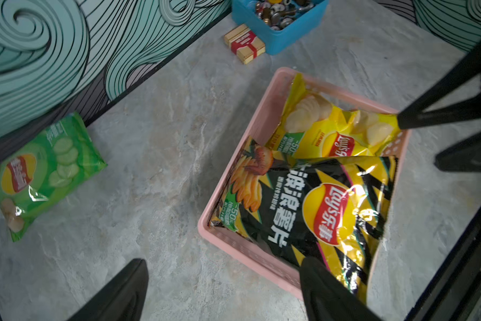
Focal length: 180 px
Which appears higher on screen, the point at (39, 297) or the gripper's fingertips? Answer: In the camera image, the gripper's fingertips appear higher than the point at (39, 297).
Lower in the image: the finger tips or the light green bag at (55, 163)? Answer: In the image, the finger tips appear lower than the light green bag at (55, 163).
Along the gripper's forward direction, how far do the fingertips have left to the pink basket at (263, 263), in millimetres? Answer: Looks like 144 millimetres.
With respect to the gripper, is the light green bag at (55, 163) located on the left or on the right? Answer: Left, no doubt.
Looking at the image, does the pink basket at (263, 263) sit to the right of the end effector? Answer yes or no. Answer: yes
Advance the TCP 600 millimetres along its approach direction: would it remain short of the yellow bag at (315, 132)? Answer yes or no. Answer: no
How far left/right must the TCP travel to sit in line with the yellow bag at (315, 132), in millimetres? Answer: Roughly 168 millimetres right.
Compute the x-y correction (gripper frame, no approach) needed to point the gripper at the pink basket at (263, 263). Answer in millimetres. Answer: Go 69 millimetres right and 194 millimetres down.
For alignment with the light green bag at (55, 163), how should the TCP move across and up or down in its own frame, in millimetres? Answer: Move 326 millimetres left and 68 millimetres down.
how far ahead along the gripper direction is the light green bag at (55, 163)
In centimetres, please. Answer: 25.3 centimetres forward.
